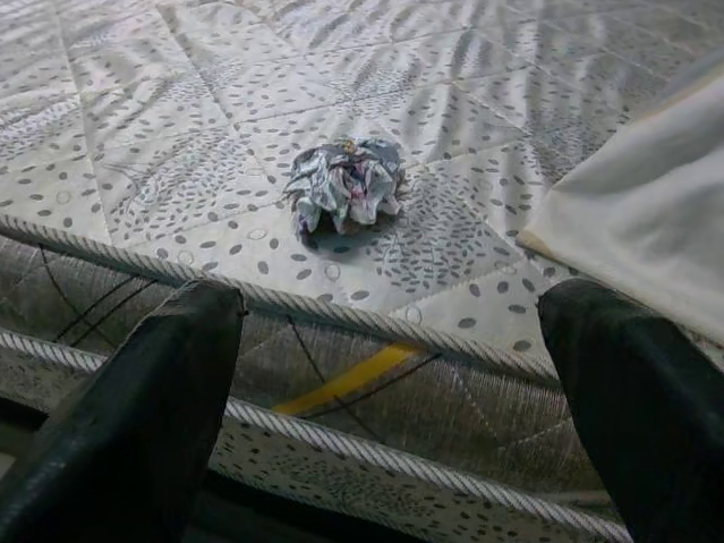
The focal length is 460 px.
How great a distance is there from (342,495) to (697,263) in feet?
0.807

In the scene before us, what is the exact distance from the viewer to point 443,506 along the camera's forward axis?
249mm

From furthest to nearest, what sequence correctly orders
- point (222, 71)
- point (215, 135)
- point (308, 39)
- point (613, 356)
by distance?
point (308, 39) → point (222, 71) → point (215, 135) → point (613, 356)

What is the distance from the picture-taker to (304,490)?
322mm

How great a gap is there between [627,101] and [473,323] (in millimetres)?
294

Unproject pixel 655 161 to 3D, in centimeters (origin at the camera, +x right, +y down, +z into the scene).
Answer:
(14.9, -5.6, 23.3)

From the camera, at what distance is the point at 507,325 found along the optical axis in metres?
0.216

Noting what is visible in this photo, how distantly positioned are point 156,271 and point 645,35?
1.821ft

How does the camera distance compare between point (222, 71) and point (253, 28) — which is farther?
point (253, 28)

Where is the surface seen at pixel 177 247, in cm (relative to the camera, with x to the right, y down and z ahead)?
(-9.9, -1.3, 24.8)

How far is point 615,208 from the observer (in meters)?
0.246

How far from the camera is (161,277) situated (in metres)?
0.235

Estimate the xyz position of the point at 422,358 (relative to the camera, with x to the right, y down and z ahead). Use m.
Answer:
(0.027, 0.040, 0.210)

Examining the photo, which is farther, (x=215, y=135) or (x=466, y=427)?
(x=215, y=135)

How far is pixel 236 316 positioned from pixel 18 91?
0.390m

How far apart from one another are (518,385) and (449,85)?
0.282 m

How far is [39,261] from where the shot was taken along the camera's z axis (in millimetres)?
248

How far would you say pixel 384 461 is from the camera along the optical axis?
0.230 metres

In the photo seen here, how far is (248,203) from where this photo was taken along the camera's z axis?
273mm

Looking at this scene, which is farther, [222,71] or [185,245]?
[222,71]

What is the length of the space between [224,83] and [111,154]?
0.122 metres

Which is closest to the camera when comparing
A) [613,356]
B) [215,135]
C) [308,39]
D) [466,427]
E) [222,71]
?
[613,356]

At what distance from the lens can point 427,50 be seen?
44.3cm
